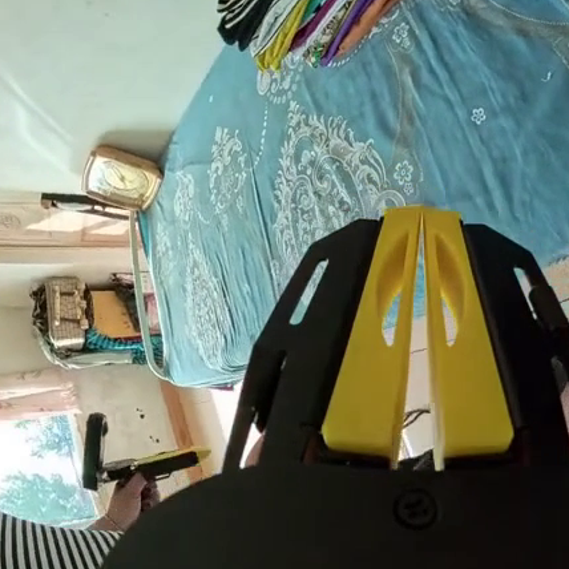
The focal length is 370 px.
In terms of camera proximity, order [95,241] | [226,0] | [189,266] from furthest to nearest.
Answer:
1. [95,241]
2. [189,266]
3. [226,0]

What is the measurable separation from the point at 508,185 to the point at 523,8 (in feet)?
0.834

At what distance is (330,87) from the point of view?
2.251ft

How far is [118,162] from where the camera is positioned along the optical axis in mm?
1661

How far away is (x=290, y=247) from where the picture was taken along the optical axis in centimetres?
84.7

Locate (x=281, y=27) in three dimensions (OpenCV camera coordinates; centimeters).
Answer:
(-3.5, -43.0, 55.3)

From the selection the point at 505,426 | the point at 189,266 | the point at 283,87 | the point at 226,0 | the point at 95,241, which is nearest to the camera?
the point at 505,426

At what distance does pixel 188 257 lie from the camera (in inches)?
59.07

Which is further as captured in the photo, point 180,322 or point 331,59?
point 180,322

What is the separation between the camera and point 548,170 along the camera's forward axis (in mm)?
348

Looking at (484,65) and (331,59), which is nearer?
(484,65)

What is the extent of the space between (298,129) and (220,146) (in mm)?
469

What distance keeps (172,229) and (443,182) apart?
1405 millimetres

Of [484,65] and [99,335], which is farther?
[99,335]

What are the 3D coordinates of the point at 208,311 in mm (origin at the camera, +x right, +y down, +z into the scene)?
(-269, 96, 1335)

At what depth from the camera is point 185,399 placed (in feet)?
12.969

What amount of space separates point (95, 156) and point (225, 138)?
83.4cm

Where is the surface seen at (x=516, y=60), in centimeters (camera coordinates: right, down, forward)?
(28.4, -29.0, 35.5)

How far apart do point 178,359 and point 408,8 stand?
1607 mm

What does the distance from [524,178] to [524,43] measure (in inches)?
7.46

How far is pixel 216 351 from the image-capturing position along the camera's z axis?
1.299 metres

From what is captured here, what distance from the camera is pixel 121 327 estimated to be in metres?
3.406

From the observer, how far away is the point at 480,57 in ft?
1.308
